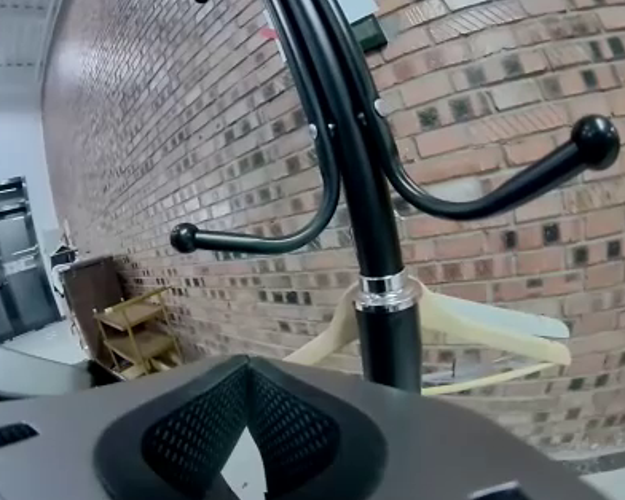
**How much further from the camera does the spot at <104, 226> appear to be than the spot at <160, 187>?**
23.2 inches

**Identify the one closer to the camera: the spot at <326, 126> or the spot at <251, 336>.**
the spot at <326, 126>

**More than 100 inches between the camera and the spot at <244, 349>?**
nope

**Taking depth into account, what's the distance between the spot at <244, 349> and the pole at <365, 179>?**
43.4 inches

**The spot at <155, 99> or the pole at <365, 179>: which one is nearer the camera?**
the pole at <365, 179>

